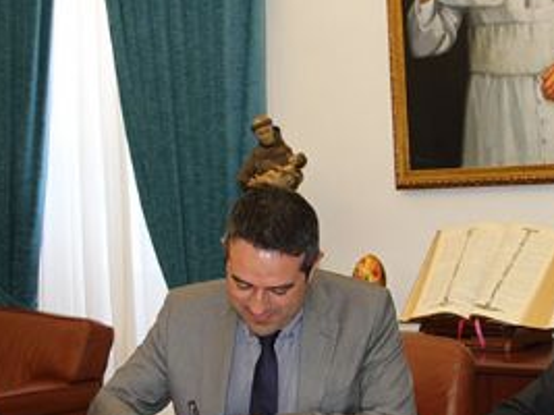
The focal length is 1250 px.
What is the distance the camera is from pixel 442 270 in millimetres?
4194

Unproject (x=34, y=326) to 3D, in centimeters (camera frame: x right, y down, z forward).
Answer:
(-104, 52, 548)

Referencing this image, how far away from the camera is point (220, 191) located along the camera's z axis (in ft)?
17.5

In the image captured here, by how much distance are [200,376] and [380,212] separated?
1.99m

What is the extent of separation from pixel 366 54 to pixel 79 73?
1.84 meters

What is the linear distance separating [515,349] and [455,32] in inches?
50.4

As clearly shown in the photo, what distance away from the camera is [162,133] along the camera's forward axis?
5.55m

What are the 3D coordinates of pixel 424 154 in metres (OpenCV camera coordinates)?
(0.56, -0.20, 4.73)

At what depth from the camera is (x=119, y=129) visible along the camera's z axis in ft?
19.8

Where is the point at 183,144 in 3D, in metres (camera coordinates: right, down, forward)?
(-0.40, -0.27, 5.46)

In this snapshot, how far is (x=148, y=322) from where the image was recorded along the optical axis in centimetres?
594

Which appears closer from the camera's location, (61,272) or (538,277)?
(538,277)

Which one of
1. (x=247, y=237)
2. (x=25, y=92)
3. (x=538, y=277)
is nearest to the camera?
(x=247, y=237)

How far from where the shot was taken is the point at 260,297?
293 cm

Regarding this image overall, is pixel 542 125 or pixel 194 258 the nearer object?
pixel 542 125

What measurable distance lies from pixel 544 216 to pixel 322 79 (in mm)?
1188

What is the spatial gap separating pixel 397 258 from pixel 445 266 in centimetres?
71

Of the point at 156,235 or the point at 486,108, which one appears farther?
the point at 156,235

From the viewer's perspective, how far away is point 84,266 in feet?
20.5

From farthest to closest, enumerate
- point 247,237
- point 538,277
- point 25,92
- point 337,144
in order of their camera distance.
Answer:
point 25,92, point 337,144, point 538,277, point 247,237

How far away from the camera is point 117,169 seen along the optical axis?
6072mm

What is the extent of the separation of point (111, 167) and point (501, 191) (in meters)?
2.25

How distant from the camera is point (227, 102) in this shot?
17.3 feet
